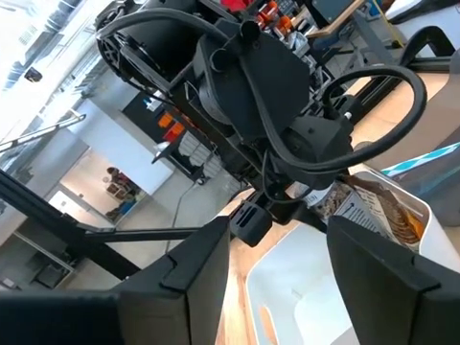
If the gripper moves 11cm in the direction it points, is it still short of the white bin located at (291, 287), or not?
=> yes
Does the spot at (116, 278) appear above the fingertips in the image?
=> No.
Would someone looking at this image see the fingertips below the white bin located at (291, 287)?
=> No.
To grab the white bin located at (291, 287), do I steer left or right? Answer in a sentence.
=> The lateral correction needed for the white bin located at (291, 287) is to the right.
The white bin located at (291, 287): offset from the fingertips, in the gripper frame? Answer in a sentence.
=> Using the gripper's own axes, the move from the fingertips to the white bin located at (291, 287) is 3.9cm to the right, 18.9cm down and 18.8cm forward.
